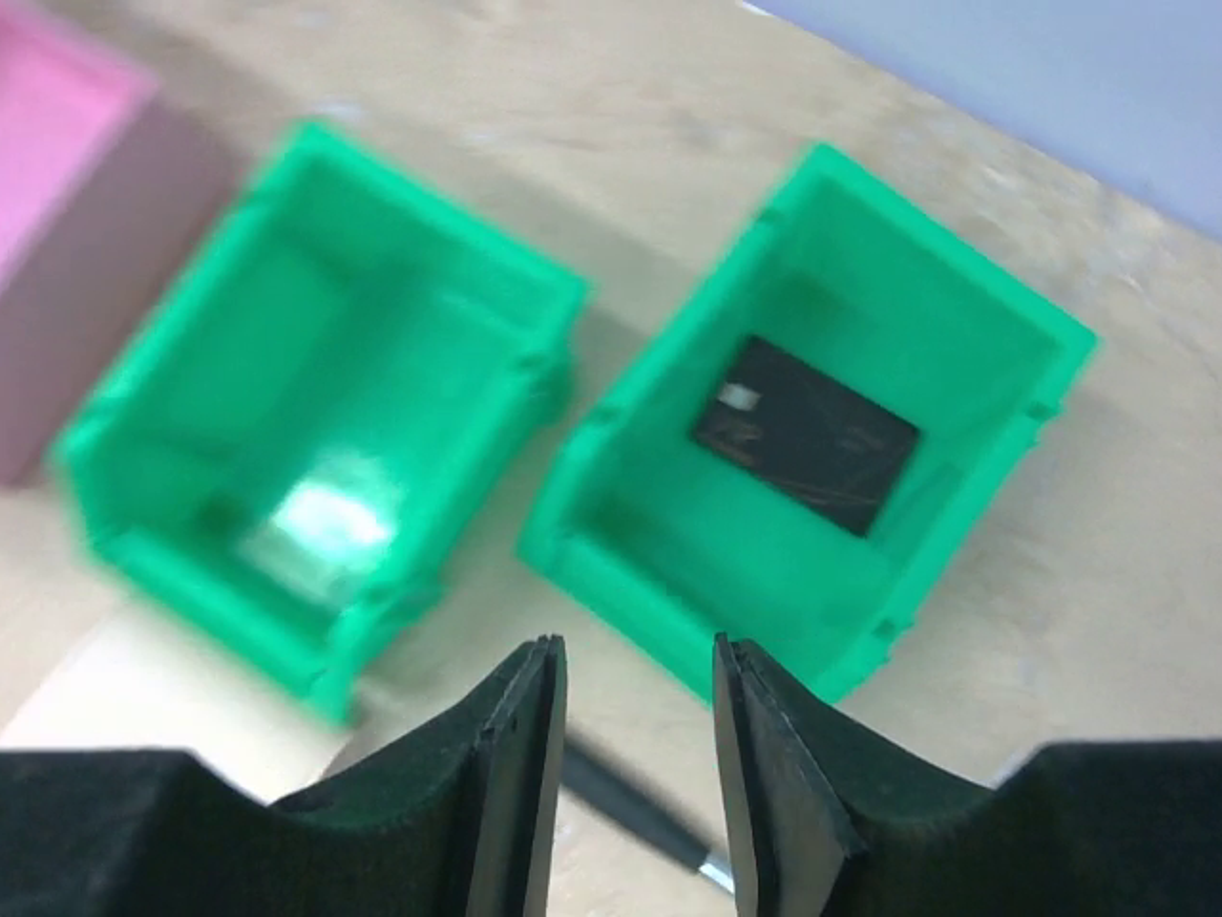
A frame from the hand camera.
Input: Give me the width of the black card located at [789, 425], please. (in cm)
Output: approximately 5 centimetres
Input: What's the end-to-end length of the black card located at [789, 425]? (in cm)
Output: approximately 8 centimetres
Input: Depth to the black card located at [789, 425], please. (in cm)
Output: approximately 35 centimetres
